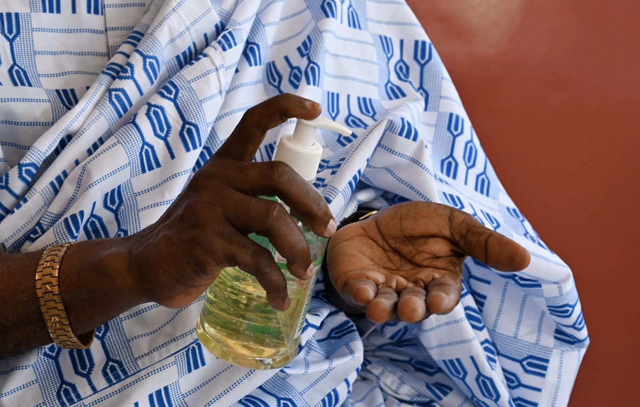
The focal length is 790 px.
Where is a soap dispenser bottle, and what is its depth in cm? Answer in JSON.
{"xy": [244, 295], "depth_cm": 55.6}
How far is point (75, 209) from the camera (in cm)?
61.7
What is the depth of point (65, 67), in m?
0.693
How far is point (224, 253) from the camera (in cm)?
49.5
